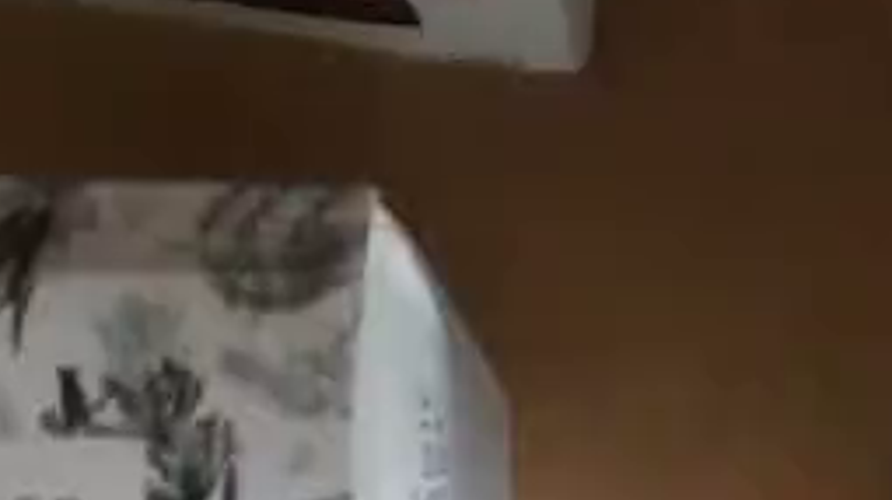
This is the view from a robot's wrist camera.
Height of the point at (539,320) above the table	0.0 inches
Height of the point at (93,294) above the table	7.3 inches
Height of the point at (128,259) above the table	7.3 inches
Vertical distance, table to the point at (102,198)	7.1 inches
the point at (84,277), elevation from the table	7.3 inches
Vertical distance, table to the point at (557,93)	0.0 inches
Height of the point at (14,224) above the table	7.1 inches
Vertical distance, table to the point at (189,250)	7.2 inches
